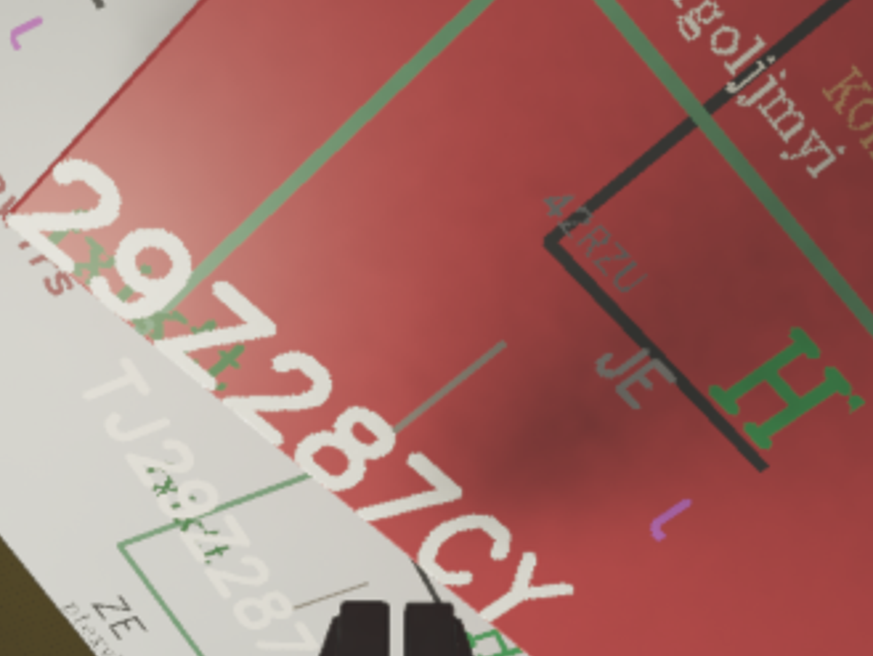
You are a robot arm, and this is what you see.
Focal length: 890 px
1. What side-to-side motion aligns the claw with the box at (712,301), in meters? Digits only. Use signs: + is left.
-0.044
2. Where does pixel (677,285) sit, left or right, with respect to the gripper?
right
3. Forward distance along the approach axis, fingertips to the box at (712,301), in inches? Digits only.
0.9
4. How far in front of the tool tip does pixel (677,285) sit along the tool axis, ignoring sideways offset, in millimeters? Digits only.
23
